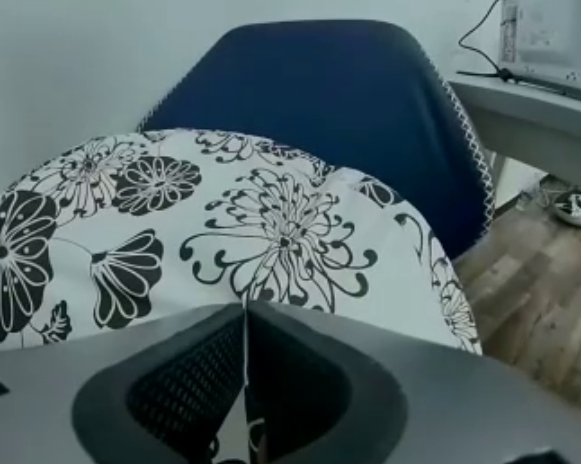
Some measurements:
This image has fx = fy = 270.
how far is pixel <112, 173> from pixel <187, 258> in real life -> Approximately 90mm.
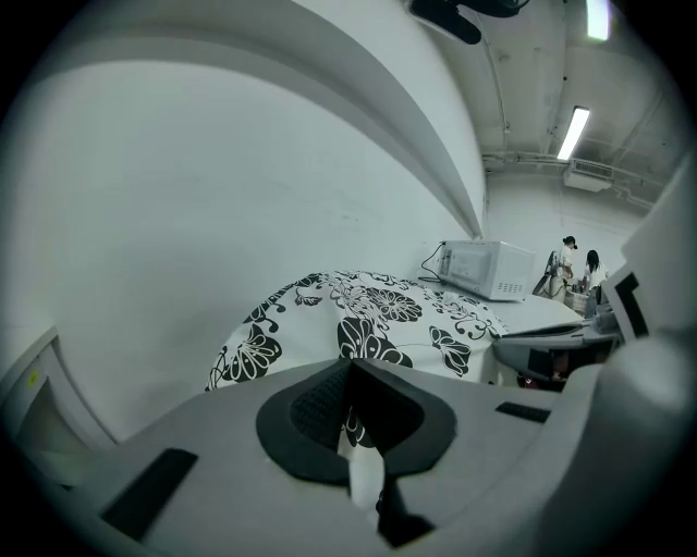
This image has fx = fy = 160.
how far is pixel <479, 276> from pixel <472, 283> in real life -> Approximately 57mm.
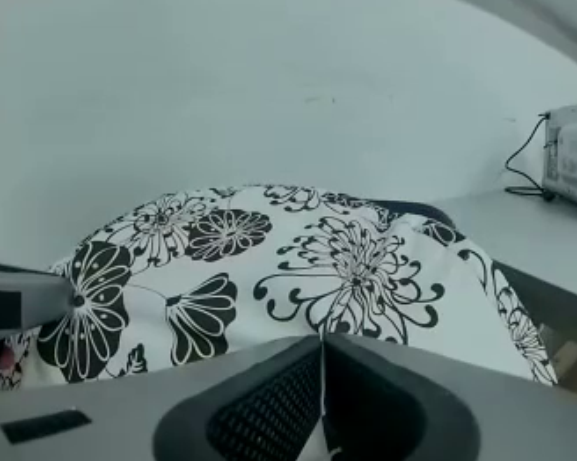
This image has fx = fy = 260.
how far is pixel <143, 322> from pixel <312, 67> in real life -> Approximately 488mm.
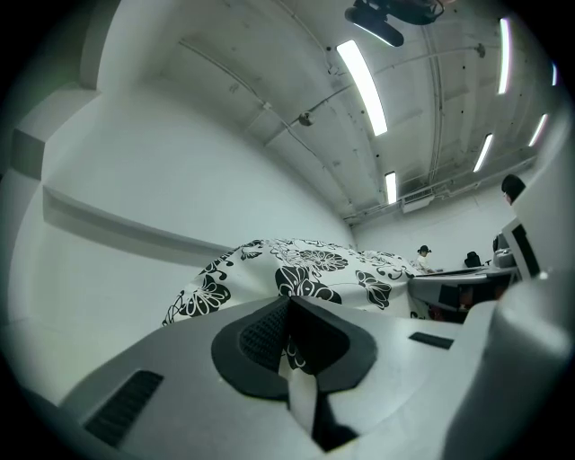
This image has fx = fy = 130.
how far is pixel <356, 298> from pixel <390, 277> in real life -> Approximately 69mm.
